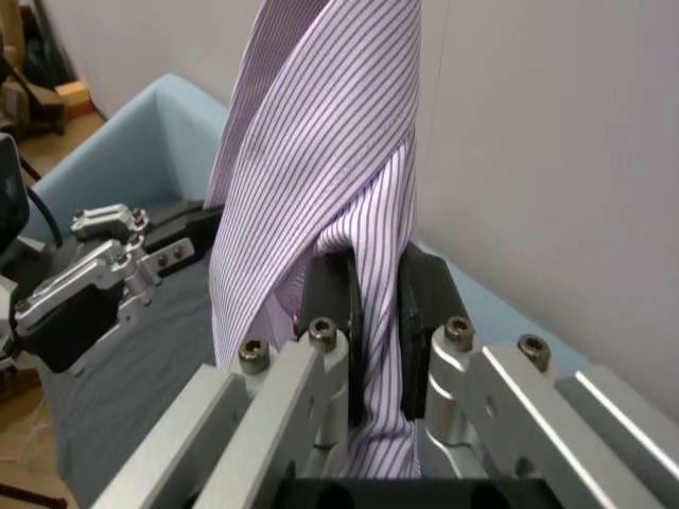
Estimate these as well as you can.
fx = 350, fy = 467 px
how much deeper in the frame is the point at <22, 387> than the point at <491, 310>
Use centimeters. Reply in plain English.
Roughly 99.2 cm farther from the camera.
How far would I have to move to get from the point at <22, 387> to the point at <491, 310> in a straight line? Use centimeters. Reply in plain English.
212.0 cm
